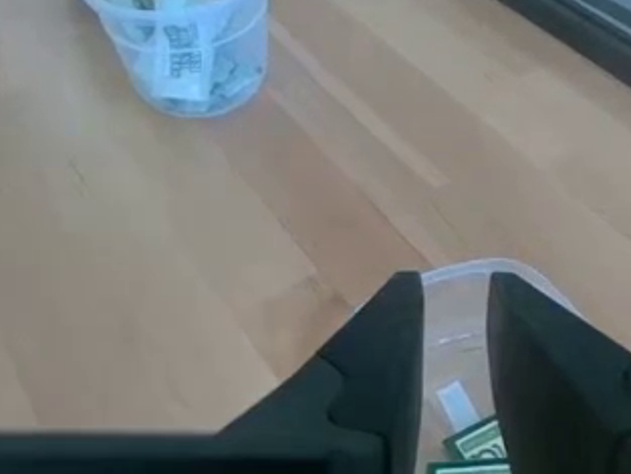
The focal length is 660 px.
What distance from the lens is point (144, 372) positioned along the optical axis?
12.14 inches

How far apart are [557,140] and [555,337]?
1.087 ft

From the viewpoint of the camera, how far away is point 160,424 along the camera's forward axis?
0.951 ft

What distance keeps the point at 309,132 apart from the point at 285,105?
0.032m

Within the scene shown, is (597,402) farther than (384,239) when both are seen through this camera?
No

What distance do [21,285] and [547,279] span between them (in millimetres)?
265

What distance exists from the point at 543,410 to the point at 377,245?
0.269 metres

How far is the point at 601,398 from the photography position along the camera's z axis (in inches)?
2.48

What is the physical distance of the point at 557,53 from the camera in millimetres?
437

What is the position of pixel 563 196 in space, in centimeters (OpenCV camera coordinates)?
(13.8, -2.2, 34.8)

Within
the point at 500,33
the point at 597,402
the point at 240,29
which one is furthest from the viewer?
the point at 500,33

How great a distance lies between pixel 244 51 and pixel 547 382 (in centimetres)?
34.6

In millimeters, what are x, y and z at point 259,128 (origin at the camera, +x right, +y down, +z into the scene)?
(-34, -69, 413)

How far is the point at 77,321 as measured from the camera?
332mm

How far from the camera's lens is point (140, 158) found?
40.5 cm

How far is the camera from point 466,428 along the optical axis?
0.875ft

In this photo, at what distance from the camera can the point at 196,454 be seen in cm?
3.5

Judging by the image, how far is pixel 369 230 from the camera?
0.348 m

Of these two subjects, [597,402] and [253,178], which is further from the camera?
[253,178]

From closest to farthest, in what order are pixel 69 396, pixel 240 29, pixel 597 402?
pixel 597 402
pixel 69 396
pixel 240 29

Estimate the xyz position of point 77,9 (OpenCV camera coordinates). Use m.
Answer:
(-0.184, -0.178, 0.523)

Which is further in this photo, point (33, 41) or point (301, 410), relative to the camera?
point (33, 41)

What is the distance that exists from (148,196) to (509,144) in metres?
0.213
